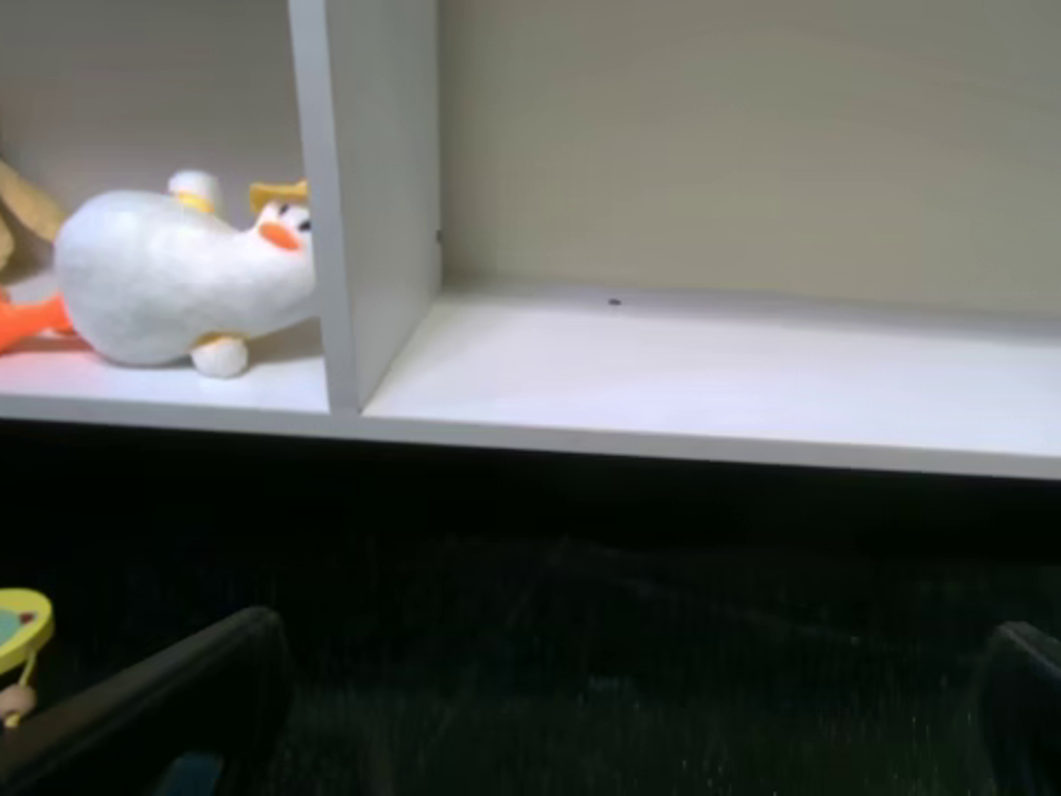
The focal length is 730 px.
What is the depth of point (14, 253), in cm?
39.9
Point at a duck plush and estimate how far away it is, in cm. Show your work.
Pixel: (180, 284)
Opposite edges: (119, 361), (130, 191)
Size in the image = √((130 − 119)² + (361 − 191)²) = 170 px
True size ≈ 7.5 cm
Distance = focal length × true size ÷ size in the image = 730 × 7.5 ÷ 170 = 32.2 cm
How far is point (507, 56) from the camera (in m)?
0.418
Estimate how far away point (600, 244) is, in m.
0.473
